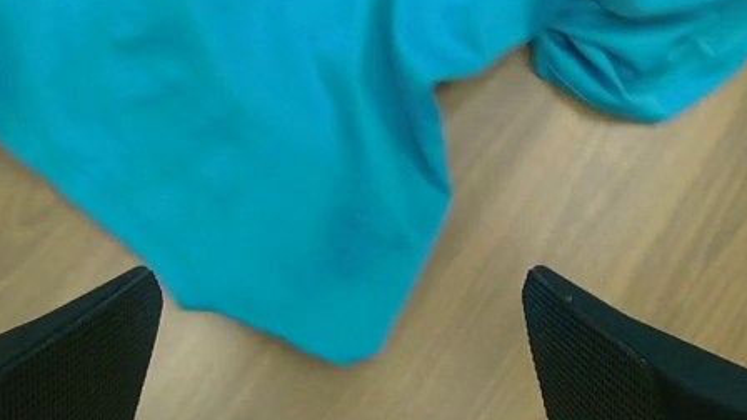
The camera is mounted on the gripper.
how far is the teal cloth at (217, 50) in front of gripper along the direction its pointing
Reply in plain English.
Along the gripper's pointing direction, the teal cloth lies ahead of the fingertips by 17.5 centimetres.
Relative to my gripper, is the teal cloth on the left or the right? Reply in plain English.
Aligning the TCP with the teal cloth requires a shift to the left.
